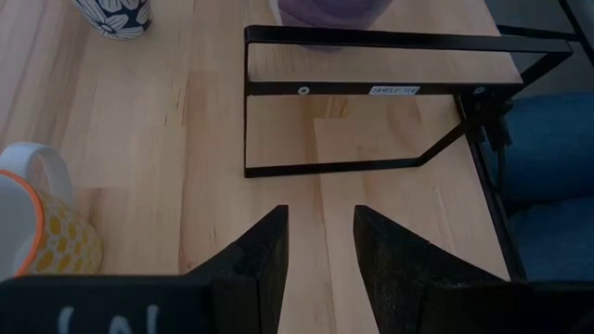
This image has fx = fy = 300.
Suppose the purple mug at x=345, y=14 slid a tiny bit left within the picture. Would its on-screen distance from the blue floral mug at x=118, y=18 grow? no
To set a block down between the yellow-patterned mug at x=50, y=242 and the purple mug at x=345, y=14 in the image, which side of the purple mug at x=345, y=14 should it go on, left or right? left
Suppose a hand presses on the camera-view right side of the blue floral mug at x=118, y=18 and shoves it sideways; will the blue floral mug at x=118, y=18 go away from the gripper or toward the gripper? away from the gripper
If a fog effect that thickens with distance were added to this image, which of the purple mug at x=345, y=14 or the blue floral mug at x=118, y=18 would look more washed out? the blue floral mug
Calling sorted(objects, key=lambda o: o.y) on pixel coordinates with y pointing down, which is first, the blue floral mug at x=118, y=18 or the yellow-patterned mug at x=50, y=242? the blue floral mug
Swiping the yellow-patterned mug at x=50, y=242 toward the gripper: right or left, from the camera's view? right
